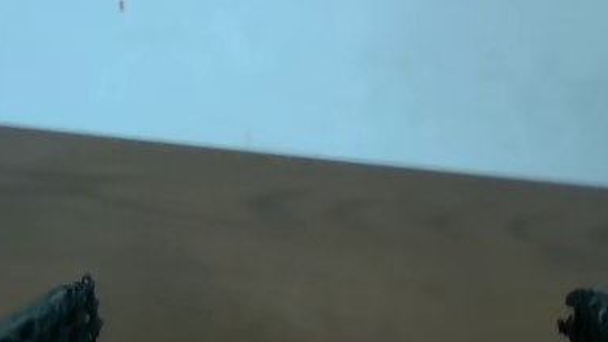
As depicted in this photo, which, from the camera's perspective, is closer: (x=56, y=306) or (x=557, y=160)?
(x=56, y=306)

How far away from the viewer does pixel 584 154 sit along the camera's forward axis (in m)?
0.66

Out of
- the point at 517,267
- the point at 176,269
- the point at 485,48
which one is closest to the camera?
the point at 176,269

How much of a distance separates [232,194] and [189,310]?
0.17m

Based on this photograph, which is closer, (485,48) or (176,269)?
(176,269)

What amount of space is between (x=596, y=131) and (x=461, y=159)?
17.5cm

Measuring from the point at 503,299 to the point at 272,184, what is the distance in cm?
28.1

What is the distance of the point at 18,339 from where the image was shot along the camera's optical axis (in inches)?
3.13

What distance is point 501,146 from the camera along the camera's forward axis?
651 millimetres

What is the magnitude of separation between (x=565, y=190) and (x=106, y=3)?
24.15 inches

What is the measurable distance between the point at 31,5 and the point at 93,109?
140mm

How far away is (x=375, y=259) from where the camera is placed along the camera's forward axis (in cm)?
52.8

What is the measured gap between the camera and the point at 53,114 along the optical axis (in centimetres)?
68.6

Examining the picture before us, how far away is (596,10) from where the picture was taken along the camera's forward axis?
21.60 inches

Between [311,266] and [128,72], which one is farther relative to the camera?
[128,72]

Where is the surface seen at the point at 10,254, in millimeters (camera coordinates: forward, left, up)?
(494, 263, -75)

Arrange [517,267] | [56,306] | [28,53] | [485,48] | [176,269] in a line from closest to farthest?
[56,306], [176,269], [517,267], [485,48], [28,53]

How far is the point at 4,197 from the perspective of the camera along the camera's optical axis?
56.5cm

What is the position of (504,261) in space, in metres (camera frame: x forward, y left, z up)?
(0.541, -0.213, -0.095)

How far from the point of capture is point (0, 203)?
55.4 cm

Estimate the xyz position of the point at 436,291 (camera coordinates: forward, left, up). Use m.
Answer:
(0.498, -0.127, -0.115)

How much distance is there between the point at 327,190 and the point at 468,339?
23.6 centimetres

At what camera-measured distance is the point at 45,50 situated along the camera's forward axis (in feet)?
2.08
